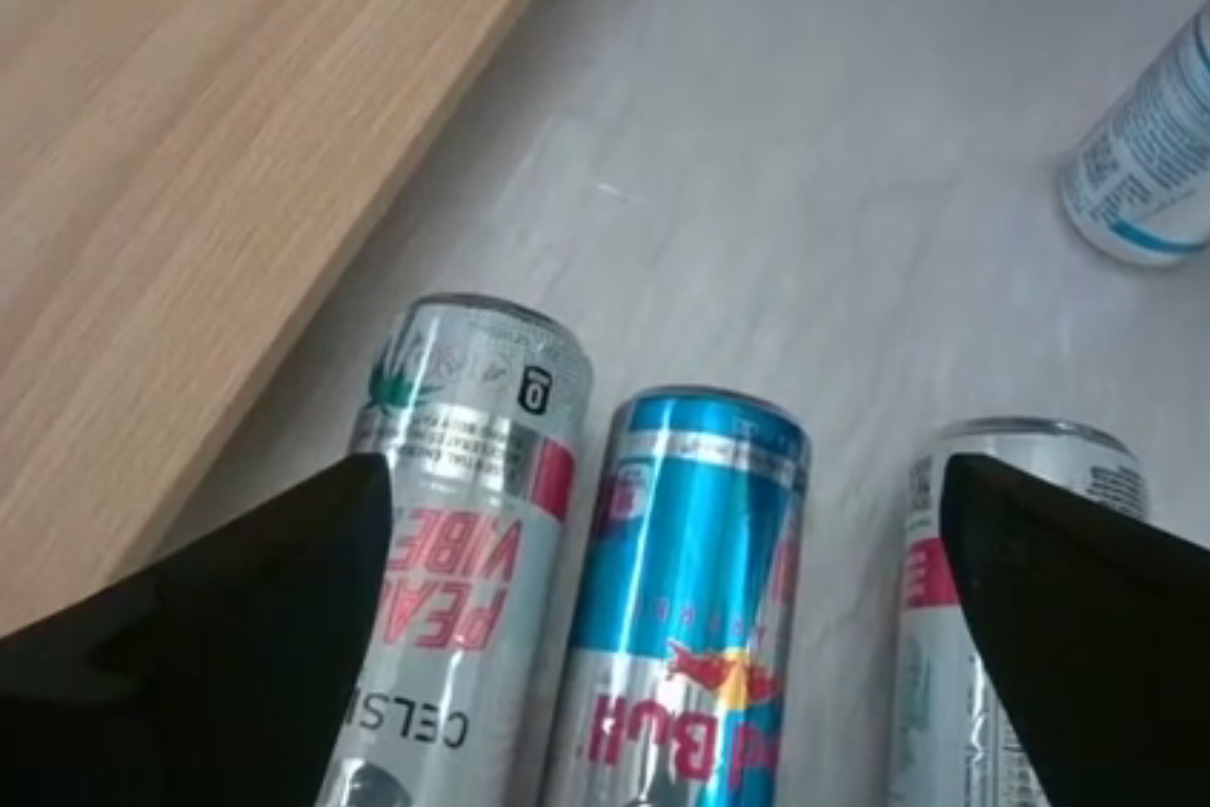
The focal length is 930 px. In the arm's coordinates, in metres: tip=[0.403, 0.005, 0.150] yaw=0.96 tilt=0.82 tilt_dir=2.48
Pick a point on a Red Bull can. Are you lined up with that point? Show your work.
Red Bull can: at (665, 748)
Where the gripper would land if lowered straight down: (593, 637)
Gap right in the picture ≈ 0.014 m
Gap up in the picture ≈ -0.023 m
Picture right, in the arm's axes = (cos(yaw), sin(yaw)) = (cos(0.96), sin(0.96)) = (0.574, 0.819)
Picture up, in the arm's axes = (-sin(yaw), cos(yaw)) = (-0.819, 0.574)
Move = gap right × picture right + gap up × picture up = 0.014 × (0.574, 0.819) + (-0.023) × (-0.819, 0.574) = (0.027, -0.002) m
Target = tip + move = (0.403, 0.005) + (0.027, -0.002) = (0.430, 0.003) m
Distance to move = √(0.027² + (-0.002)²) = 0.027 m
Lined up (within 0.02 m)? 0.027 ≥ 0.02, so no
